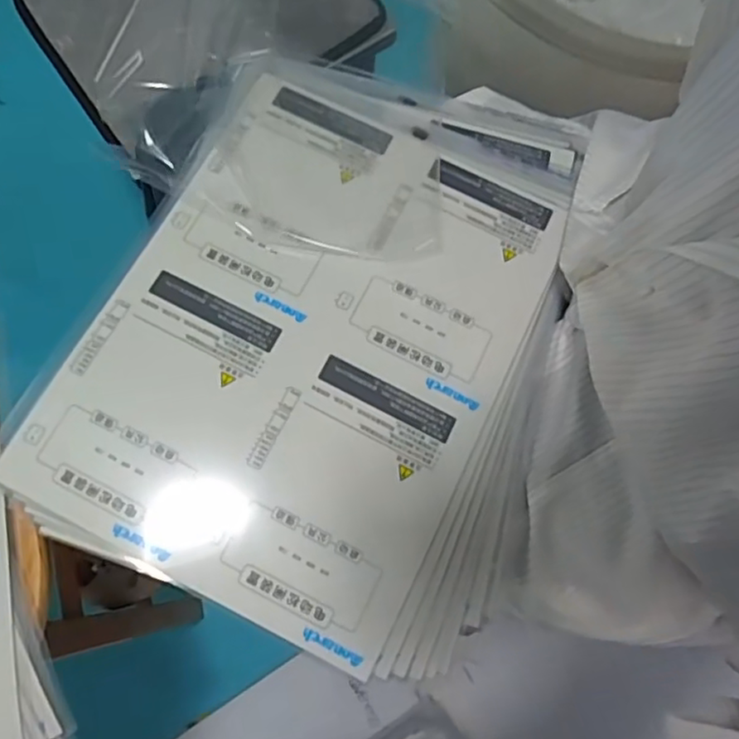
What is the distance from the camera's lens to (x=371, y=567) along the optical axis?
0.414m

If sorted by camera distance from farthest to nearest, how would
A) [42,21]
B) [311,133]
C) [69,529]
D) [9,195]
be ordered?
[9,195] → [42,21] → [311,133] → [69,529]

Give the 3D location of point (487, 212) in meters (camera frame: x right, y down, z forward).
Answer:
(0.089, -0.120, 0.498)

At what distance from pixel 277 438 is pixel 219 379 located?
0.057 metres

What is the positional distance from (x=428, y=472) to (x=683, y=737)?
0.667 ft

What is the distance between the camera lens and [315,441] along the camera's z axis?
16.95 inches

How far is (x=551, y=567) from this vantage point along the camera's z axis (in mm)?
448

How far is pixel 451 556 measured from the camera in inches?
16.71

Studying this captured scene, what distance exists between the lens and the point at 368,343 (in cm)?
45.8

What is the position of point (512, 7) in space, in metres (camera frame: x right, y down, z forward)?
(0.125, -0.321, 0.579)

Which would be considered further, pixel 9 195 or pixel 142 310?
pixel 9 195

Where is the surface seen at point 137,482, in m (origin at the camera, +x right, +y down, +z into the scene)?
(-0.152, 0.074, 0.407)

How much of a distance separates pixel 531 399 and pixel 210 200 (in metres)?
0.280

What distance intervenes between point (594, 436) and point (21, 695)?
0.422 metres

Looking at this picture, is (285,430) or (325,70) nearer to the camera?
(285,430)

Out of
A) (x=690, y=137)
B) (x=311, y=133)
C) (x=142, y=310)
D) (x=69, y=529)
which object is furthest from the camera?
(x=311, y=133)

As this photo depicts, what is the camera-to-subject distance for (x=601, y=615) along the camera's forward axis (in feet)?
1.464

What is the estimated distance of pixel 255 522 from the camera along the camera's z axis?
1.346 ft

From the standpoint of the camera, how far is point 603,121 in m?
0.566

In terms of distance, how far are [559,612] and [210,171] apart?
1.346ft

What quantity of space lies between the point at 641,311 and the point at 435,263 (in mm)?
162

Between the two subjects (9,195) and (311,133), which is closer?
(311,133)

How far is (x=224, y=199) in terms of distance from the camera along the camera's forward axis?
480 millimetres
